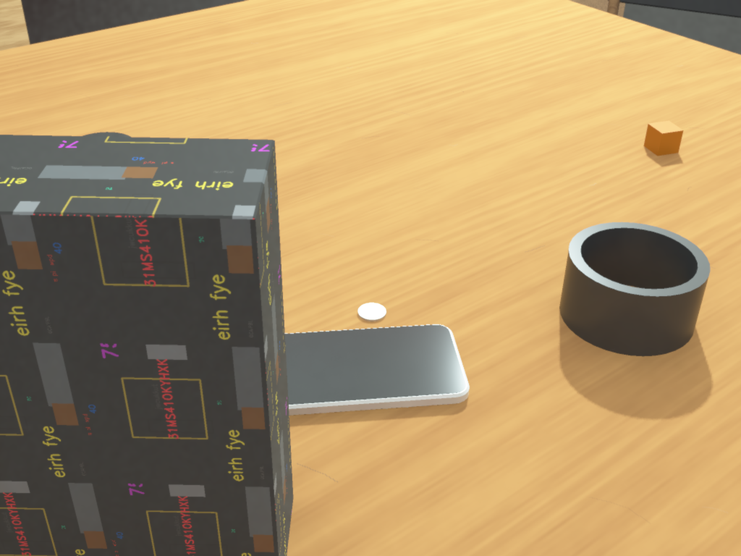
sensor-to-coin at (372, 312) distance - 61.5 cm
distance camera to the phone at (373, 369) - 55.4 cm
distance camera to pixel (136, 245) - 31.4 cm
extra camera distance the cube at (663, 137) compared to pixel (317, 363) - 26.1 cm
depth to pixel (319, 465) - 49.7 cm
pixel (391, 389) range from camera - 53.8 cm
